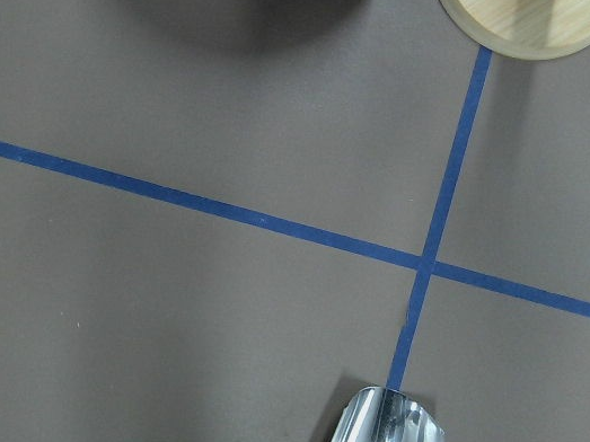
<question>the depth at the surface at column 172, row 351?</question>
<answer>Around 35.2 centimeters</answer>
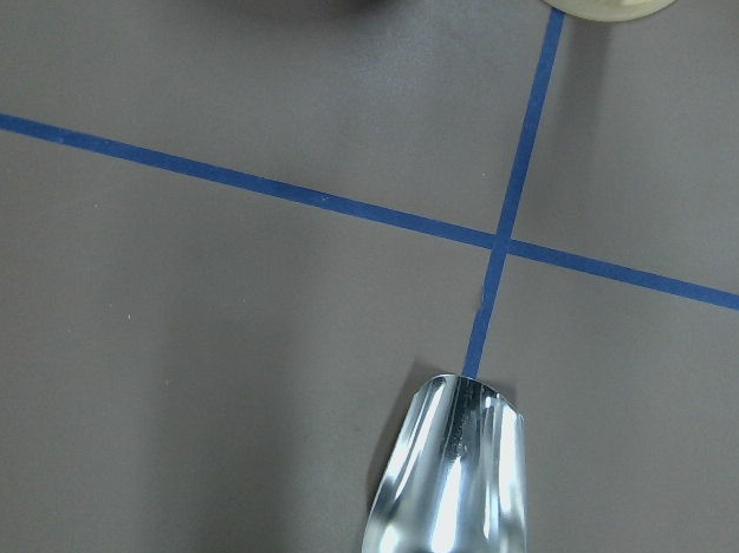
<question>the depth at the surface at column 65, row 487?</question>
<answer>Around 34.3 centimeters</answer>
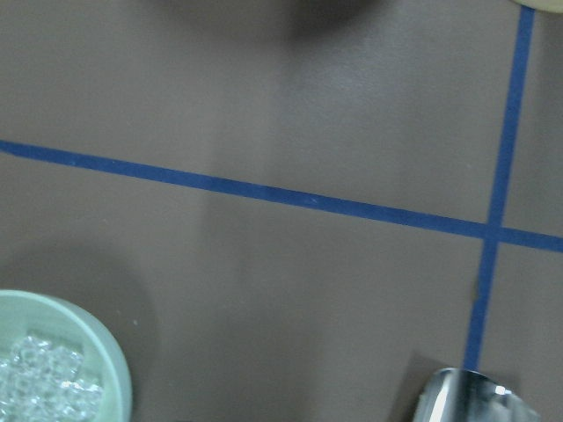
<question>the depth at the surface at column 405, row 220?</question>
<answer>Around 26.9 centimeters</answer>
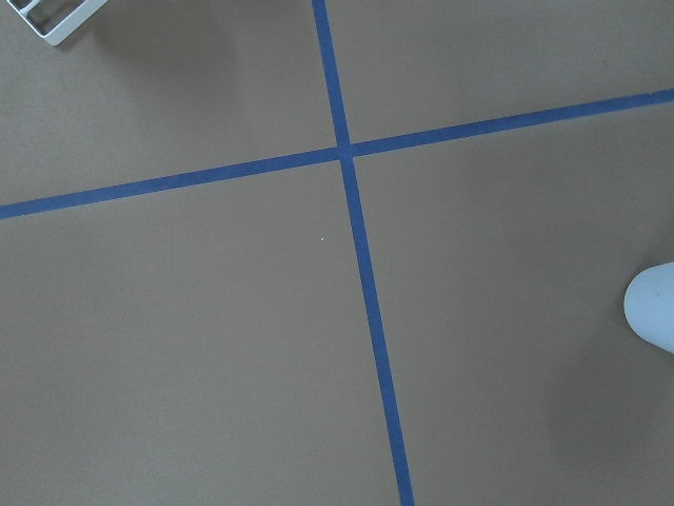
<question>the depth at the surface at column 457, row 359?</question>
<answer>Around 36.3 centimeters</answer>
